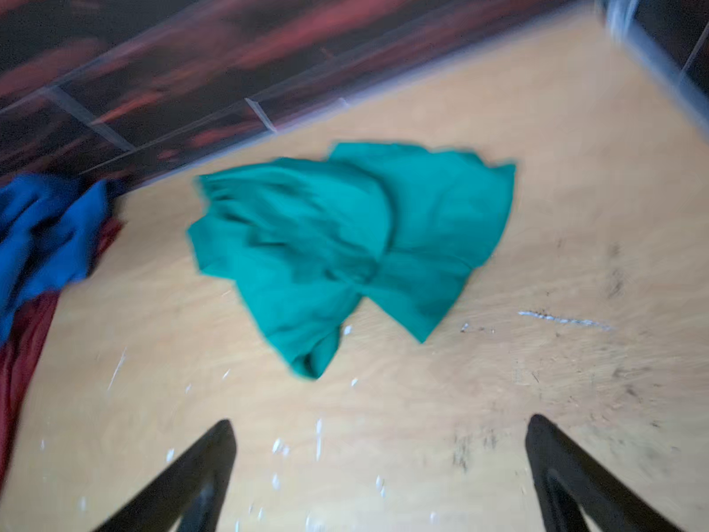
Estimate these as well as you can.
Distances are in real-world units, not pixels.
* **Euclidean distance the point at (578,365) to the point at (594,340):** 0.023 metres.
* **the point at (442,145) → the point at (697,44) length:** 0.257 metres.
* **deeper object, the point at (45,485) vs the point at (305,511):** The point at (45,485).
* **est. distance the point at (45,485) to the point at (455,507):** 0.425 metres.
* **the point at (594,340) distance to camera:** 0.215 metres.
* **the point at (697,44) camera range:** 0.273 metres.
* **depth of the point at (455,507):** 0.206 metres.
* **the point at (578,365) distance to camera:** 0.212 metres.
